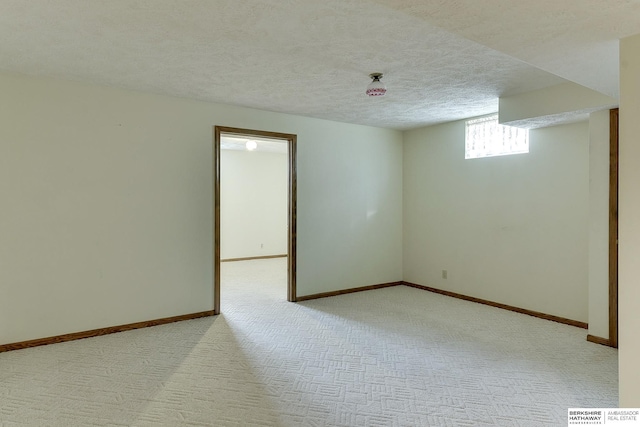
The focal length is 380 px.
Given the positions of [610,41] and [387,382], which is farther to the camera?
[387,382]

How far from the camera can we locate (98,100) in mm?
3650

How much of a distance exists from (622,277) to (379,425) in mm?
1540

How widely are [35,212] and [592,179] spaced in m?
5.14

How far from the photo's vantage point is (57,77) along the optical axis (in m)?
3.40

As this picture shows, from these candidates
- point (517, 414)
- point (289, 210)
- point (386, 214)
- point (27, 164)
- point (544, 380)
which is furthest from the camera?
point (386, 214)

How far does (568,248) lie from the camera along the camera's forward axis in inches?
161

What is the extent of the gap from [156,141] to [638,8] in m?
3.85

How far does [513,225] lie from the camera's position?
4586 mm

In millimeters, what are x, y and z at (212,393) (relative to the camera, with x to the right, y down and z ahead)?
(-731, 1224, 2600)

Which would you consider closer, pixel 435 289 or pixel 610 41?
pixel 610 41

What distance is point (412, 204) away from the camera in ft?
19.2

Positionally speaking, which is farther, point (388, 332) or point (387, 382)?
point (388, 332)

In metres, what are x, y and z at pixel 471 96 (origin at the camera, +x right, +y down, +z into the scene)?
(1.55, -1.20, 3.91)

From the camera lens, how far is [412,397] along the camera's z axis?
2.54m

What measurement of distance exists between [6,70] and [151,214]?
1668mm

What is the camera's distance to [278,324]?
13.2 ft

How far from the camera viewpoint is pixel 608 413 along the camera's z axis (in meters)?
2.30

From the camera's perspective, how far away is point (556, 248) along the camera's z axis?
419 centimetres

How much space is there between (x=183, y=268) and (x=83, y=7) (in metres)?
2.68

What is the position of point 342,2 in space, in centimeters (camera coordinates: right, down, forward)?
(12, -114, 206)

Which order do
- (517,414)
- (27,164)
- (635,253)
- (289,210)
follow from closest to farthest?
(635,253)
(517,414)
(27,164)
(289,210)

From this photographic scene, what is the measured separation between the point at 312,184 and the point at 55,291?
301 centimetres
